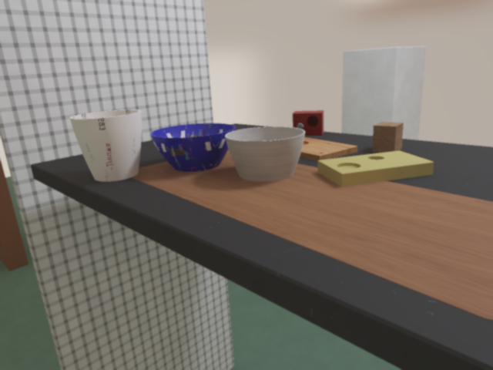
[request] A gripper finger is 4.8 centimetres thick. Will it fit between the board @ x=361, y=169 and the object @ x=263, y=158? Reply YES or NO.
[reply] NO
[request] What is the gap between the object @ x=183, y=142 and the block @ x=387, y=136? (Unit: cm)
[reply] 22.5 centimetres
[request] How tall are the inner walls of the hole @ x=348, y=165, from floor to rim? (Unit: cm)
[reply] 0.5 centimetres
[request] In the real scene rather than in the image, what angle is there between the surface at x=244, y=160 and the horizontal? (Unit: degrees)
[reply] 74 deg
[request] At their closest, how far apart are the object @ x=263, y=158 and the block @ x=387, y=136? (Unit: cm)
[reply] 15.0 centimetres
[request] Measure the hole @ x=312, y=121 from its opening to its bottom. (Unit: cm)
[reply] 3.7 centimetres
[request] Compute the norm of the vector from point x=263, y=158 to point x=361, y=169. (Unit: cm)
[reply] 12.3 centimetres
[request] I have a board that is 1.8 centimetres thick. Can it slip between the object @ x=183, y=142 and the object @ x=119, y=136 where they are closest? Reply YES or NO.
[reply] NO
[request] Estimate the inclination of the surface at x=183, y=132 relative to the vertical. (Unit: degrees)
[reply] 20 deg
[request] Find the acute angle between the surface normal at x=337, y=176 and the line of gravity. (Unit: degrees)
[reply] 89 deg
